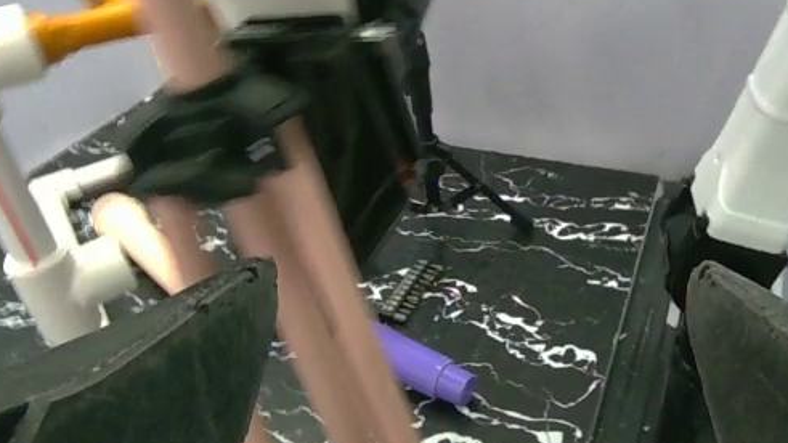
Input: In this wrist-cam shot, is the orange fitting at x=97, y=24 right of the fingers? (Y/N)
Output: N
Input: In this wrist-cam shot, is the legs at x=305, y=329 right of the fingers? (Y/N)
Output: N
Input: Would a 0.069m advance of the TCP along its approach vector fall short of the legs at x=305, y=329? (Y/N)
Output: N
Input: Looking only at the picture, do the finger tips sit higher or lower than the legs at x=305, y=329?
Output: higher
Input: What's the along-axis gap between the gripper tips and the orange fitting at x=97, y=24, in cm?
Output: 21.6
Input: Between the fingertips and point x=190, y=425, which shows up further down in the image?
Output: point x=190, y=425
